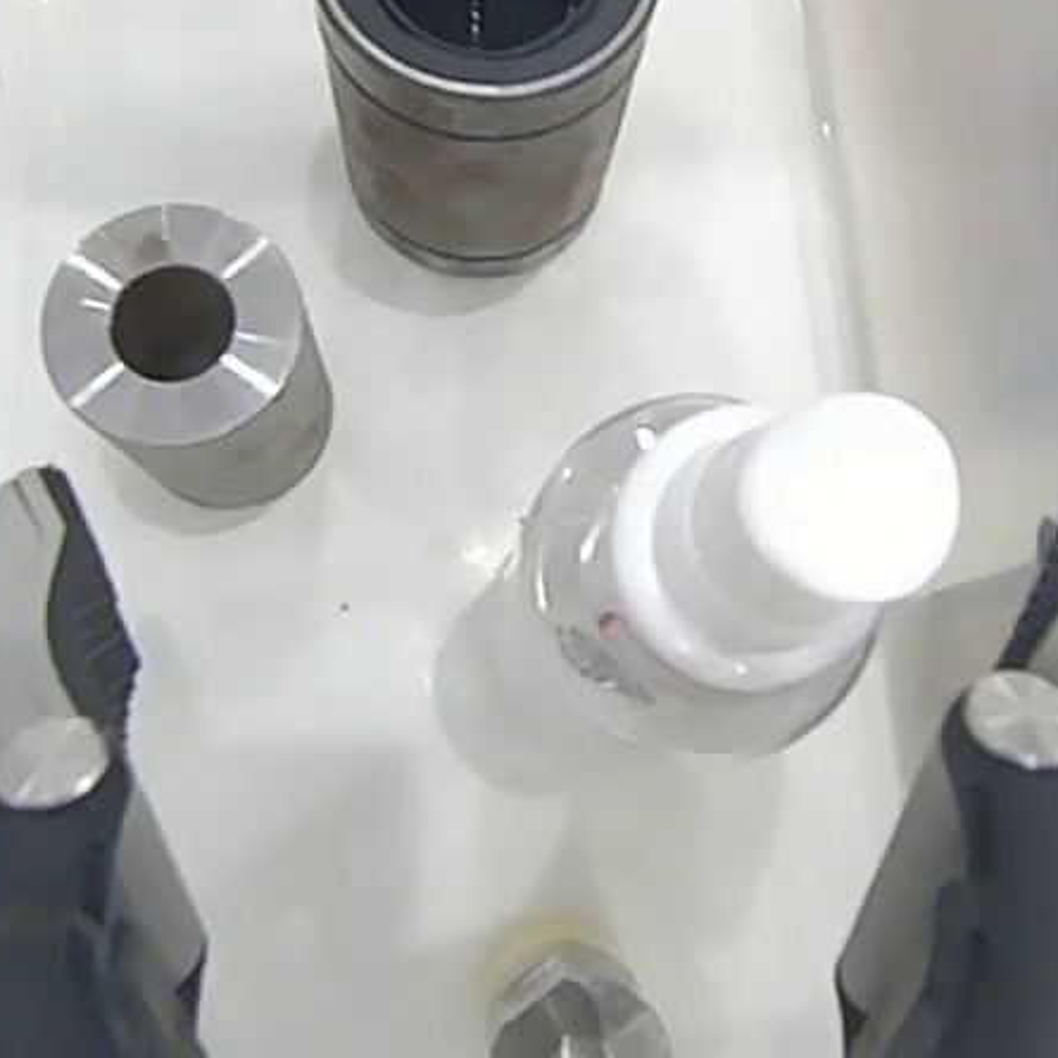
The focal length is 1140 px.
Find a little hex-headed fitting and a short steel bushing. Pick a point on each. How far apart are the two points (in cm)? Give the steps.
Little hex-headed fitting: at (581, 1047), depth ≈ 15.0 cm
Short steel bushing: at (181, 391), depth ≈ 16.4 cm
Difference across the image ≈ 10.6 cm
Depth difference = 16.4 - 15.0 = 1.4 cm
Total distance = √(difference across the image² + depth difference²) = √(10.6² + 1.4²) = 10.7 cm
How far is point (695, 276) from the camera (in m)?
0.23
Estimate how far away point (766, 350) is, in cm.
22.7
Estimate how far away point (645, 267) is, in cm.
22.9
